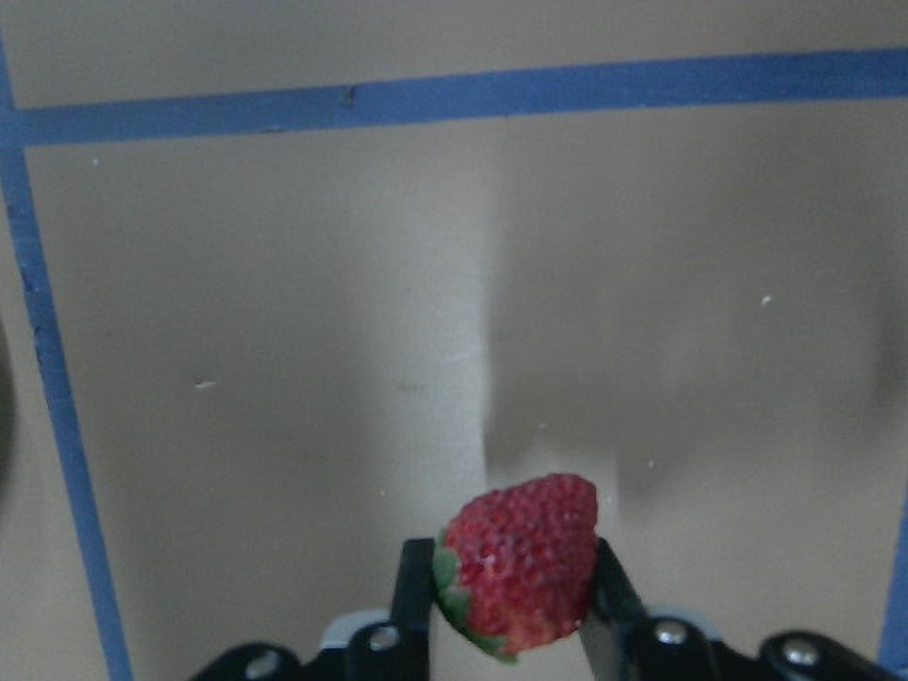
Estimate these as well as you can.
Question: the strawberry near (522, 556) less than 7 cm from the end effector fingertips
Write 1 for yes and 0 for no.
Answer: 1

